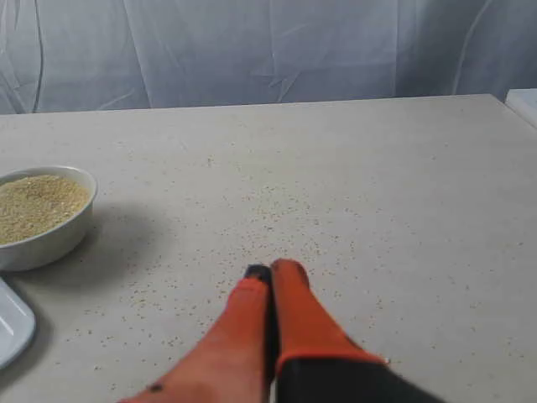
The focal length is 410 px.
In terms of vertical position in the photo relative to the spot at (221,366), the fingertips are further up.
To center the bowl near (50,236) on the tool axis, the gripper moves 180 mm to the left and 88 mm down.
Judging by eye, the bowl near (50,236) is 348 mm from the camera.
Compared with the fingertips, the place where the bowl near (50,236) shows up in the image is higher.
